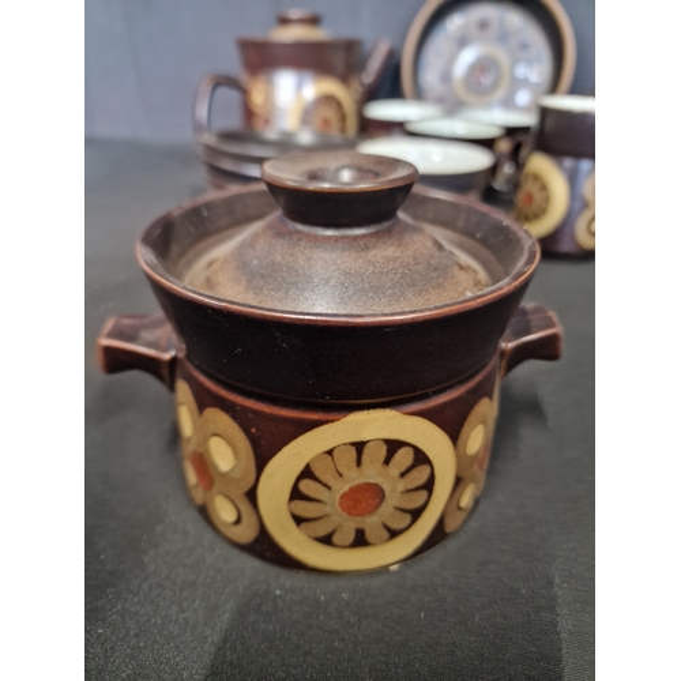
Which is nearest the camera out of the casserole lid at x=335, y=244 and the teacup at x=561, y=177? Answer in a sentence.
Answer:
When the casserole lid at x=335, y=244 and the teacup at x=561, y=177 are compared by distance to the camera, the closer is the casserole lid.
